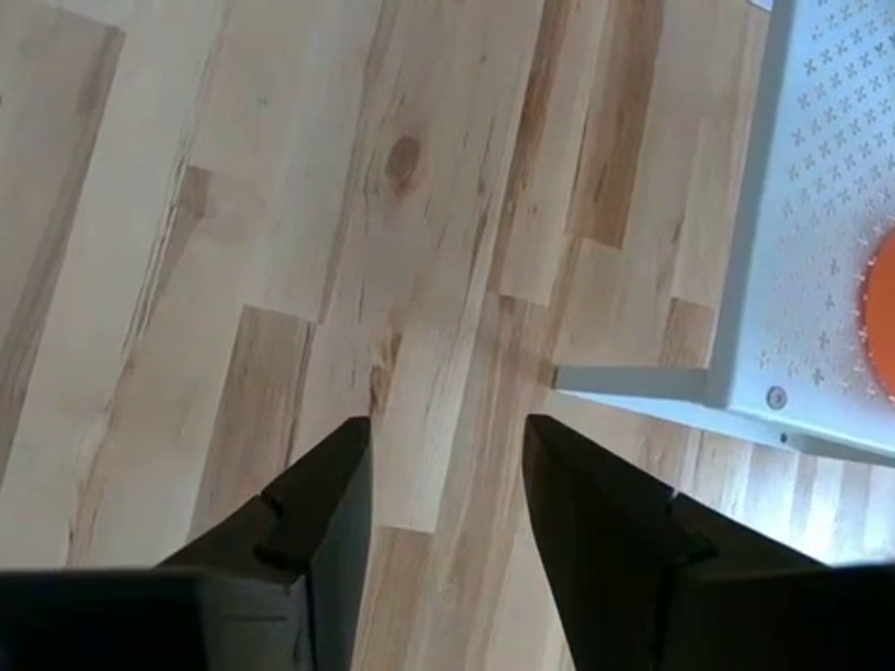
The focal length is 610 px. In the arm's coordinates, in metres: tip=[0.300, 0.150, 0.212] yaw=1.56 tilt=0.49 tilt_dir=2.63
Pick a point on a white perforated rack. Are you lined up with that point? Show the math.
White perforated rack: at (864, 151)
Spot straight below the gripper: (310, 398)
Gap right in the image ≈ 0.226 m
Gap up in the image ≈ 0.111 m
Image right, in the arm's axes = (cos(yaw), sin(yaw)) = (cos(1.56), sin(1.56)) = (0.011, 1.000)
Image up, in the arm's axes = (-sin(yaw), cos(yaw)) = (-1.000, 0.011)
Move = gap right × image right + gap up × image up = 0.226 × (0.011, 1.000) + 0.111 × (-1.000, 0.011) = (-0.109, 0.227) m
Goal = tip + move = (0.300, 0.150) + (-0.109, 0.227) = (0.191, 0.377) m
Length of the move = √((-0.109)² + 0.227²) = 0.252 m
Lined up (within 0.02 m)? 0.252 ≥ 0.02, so no
